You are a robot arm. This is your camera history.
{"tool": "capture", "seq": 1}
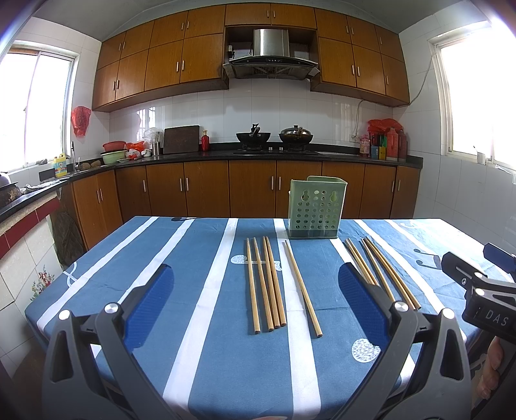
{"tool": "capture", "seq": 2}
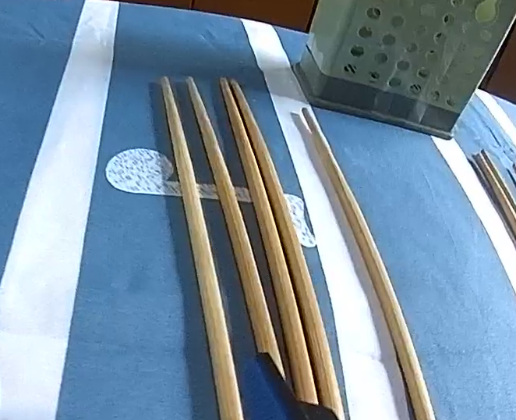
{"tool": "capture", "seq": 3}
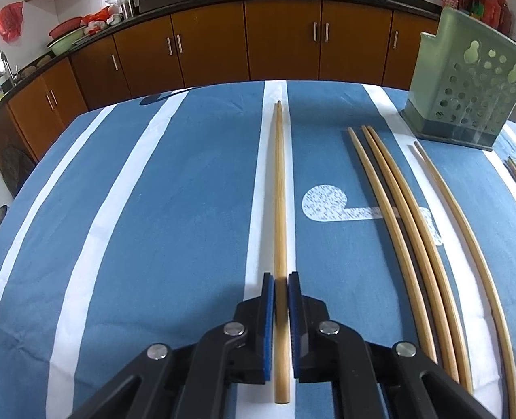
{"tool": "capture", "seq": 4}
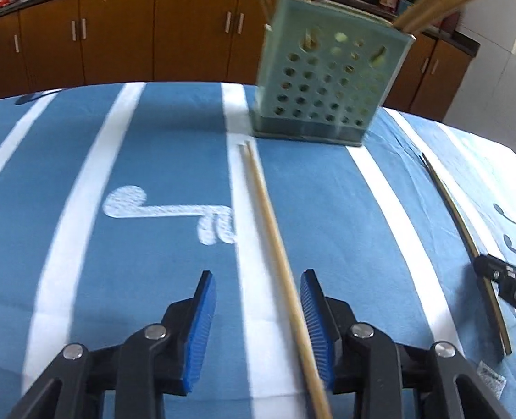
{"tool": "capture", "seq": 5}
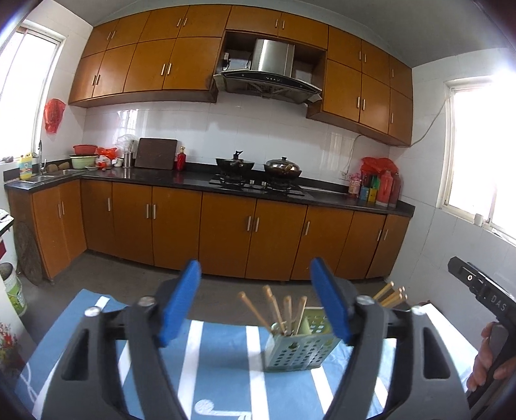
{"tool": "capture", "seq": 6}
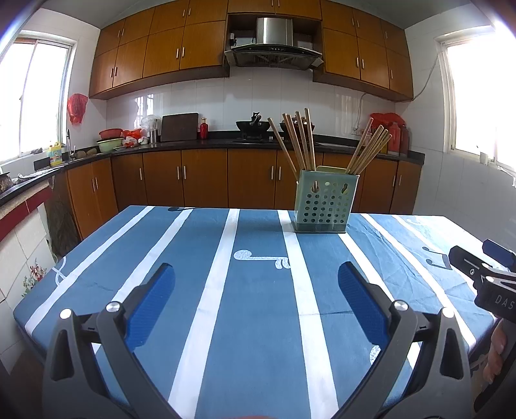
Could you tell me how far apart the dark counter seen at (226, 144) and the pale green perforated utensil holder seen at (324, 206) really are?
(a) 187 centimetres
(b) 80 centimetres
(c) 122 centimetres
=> c
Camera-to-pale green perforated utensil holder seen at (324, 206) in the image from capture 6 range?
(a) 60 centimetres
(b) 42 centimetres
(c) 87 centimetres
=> b
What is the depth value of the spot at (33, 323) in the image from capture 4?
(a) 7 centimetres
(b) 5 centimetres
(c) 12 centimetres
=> c
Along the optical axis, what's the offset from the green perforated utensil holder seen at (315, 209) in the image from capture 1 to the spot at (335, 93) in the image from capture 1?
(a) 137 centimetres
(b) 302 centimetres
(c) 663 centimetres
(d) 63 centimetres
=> a
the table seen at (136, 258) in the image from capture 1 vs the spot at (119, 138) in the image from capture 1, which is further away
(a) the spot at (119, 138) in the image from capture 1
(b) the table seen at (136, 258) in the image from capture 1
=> a
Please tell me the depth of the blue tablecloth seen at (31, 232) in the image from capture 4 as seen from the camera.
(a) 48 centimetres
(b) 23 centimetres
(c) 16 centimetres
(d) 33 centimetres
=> c
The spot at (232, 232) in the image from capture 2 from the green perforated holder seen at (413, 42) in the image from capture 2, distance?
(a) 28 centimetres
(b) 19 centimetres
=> b
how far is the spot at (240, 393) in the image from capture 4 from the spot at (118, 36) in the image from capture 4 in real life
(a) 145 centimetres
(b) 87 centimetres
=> a
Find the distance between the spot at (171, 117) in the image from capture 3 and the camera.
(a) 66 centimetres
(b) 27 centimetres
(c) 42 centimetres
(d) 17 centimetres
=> b
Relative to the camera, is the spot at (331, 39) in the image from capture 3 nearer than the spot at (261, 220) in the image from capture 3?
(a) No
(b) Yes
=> a
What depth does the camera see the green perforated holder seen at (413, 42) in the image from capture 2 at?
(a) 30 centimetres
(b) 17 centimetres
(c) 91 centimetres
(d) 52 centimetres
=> a
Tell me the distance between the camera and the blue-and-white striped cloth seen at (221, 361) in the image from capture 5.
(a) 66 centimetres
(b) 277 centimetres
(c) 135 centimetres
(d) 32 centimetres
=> d
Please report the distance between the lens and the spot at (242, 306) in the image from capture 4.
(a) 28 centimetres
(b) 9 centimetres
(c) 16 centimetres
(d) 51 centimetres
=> c
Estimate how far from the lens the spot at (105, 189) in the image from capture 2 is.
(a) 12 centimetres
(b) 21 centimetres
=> b
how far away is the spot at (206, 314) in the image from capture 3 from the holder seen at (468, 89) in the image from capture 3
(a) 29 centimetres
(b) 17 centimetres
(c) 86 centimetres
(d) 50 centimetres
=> a
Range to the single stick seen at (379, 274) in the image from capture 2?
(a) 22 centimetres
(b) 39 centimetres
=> a
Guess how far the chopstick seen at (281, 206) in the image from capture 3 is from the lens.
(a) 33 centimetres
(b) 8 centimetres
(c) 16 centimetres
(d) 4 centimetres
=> c
